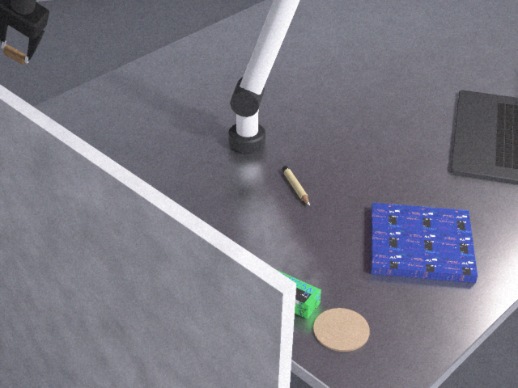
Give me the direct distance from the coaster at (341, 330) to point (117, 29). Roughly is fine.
~2.9 metres
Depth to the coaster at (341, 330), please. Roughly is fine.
~1.5 metres
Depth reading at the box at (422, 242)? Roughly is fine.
~1.7 metres
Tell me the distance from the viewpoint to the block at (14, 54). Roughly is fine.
~1.9 metres
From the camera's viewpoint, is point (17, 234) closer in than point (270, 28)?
yes
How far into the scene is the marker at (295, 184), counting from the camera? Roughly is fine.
~1.8 metres
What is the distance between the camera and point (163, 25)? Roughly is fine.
~4.1 metres
